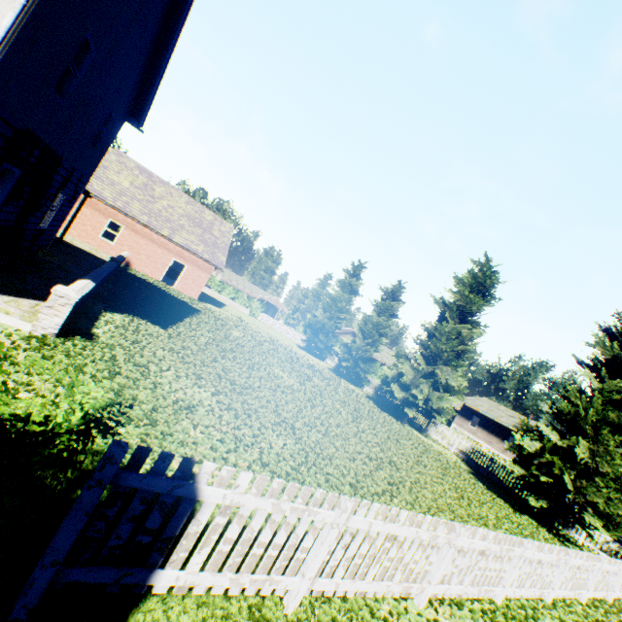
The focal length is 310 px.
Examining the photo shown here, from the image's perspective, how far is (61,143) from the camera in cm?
901

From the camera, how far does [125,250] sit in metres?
23.4

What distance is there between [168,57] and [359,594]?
17.0m

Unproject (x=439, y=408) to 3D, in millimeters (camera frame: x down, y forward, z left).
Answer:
(6949, 22125, -9161)

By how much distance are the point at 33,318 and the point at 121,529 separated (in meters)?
6.21

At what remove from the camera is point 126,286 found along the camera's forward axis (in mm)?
15391

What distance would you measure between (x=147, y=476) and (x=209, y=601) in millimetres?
1683

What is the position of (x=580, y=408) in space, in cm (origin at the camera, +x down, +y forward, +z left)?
(448, 1427, -1237)

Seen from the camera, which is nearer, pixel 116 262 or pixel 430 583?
pixel 430 583

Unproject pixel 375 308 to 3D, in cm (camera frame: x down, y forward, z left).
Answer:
(-23, 2920, -607)

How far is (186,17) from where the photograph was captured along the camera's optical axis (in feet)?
36.6

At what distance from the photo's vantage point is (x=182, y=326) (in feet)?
45.3

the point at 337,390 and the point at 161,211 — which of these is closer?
the point at 337,390

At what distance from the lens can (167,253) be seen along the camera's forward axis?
2473 cm

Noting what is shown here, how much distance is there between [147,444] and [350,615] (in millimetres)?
3558

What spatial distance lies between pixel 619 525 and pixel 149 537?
18087 mm

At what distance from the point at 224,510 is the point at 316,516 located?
103 cm

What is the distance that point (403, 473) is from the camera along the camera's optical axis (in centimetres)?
1026

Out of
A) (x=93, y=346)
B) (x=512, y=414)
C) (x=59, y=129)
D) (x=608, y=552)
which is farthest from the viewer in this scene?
(x=512, y=414)

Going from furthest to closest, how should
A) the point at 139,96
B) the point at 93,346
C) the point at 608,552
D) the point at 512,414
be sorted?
the point at 512,414
the point at 608,552
the point at 139,96
the point at 93,346

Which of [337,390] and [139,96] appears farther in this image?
[337,390]

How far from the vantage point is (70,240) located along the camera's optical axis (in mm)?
19578

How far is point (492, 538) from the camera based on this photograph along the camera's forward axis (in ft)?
17.5
